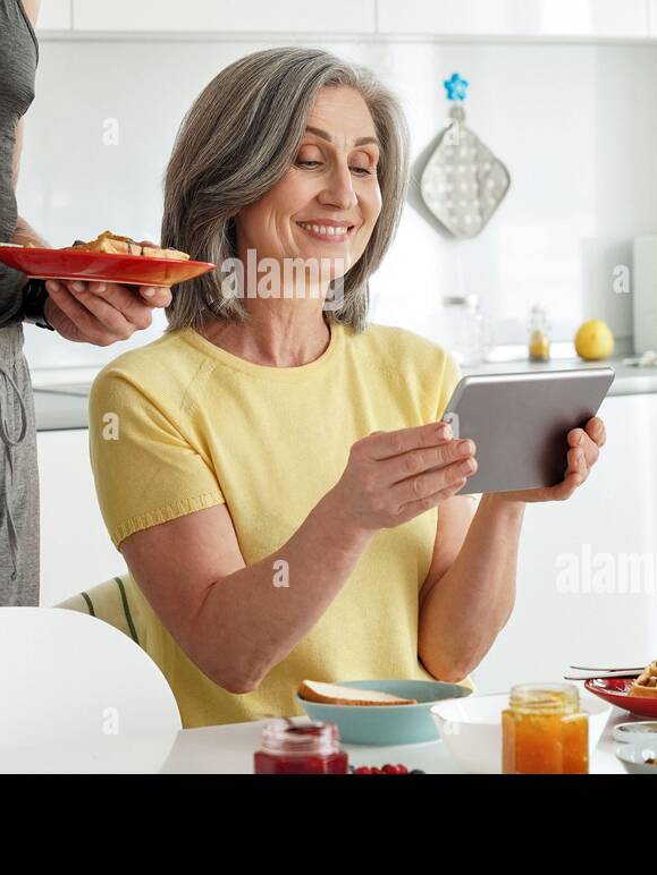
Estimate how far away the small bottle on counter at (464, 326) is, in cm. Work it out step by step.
Edge pixels: (460, 295), (470, 367)
Real size ≈ 15.5 cm
Apparent size = √((470 − 460)² + (367 − 295)²) = 73 px
Focal length ≈ 1680 px
Depth = focal length × real size / apparent size = 1680 × 15.5 / 73 = 356.7 cm
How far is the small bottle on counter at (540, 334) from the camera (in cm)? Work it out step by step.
Edge pixels: (538, 304), (538, 364)
Real size ≈ 12.8 cm
Apparent size = 364 − 304 = 60 px
Depth = focal length × real size / apparent size = 1680 × 12.8 / 60 = 358.4 cm
